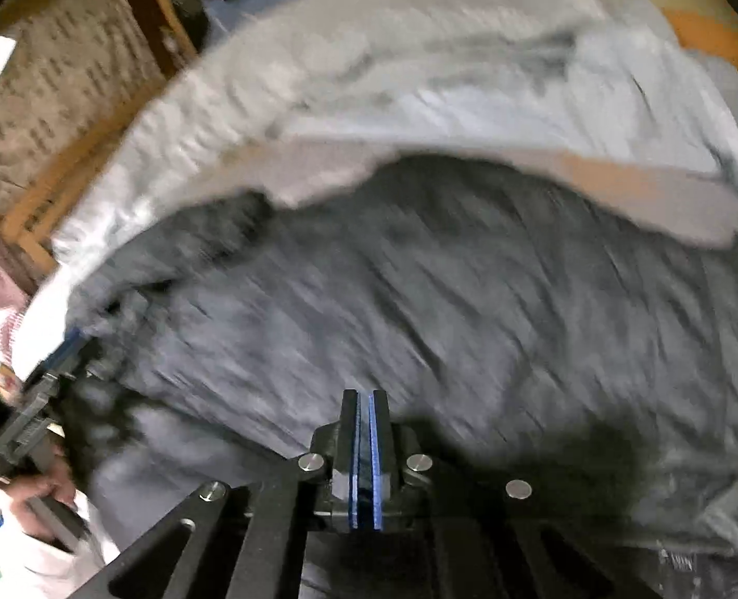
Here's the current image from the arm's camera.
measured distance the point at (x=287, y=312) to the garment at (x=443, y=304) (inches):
4.7
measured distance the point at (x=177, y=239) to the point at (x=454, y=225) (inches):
11.8
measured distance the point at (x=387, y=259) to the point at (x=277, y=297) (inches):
3.8
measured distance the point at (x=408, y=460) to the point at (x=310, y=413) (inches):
4.8
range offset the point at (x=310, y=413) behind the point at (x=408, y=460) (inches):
4.3
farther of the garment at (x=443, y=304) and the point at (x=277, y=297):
point at (x=277, y=297)
